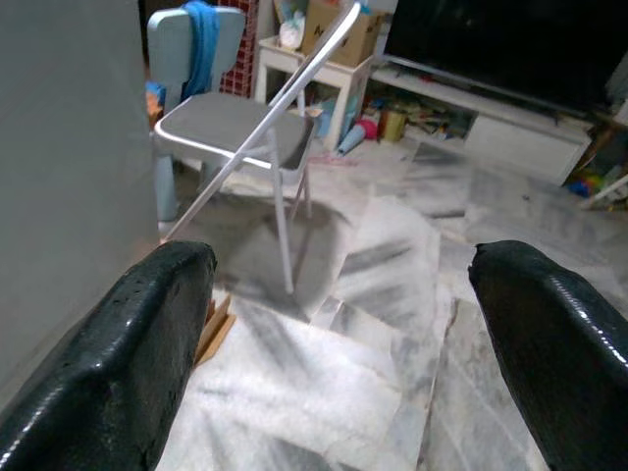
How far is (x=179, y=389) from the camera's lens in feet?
0.24

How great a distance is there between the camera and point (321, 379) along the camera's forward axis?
37.76 inches

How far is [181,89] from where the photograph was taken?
113.3cm

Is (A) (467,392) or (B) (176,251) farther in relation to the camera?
(A) (467,392)

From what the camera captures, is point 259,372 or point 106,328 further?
point 259,372

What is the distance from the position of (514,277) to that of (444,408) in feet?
3.31

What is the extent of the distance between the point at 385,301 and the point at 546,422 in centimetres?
115.6

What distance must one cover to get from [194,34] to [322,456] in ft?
3.50

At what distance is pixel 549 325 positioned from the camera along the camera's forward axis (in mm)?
71

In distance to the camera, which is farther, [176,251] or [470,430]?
[470,430]

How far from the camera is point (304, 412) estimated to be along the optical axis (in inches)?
35.03

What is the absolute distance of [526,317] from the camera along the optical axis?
78mm

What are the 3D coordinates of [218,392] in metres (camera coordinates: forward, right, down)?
(0.889, -0.211, 0.362)

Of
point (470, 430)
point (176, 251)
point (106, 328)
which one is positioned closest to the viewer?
point (106, 328)

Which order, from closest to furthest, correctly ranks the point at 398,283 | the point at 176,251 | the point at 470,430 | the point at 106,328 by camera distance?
the point at 106,328
the point at 176,251
the point at 470,430
the point at 398,283

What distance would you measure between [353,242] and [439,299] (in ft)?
1.13

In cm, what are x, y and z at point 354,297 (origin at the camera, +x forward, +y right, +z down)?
(119.0, 12.6, 19.9)

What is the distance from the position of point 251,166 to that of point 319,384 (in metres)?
0.54

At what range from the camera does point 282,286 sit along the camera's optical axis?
3.863ft

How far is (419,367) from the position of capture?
1035 mm

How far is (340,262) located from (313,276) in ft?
0.40

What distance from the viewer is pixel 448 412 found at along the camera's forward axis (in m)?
0.95

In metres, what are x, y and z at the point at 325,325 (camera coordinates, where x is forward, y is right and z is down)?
(1.089, 0.035, 0.258)
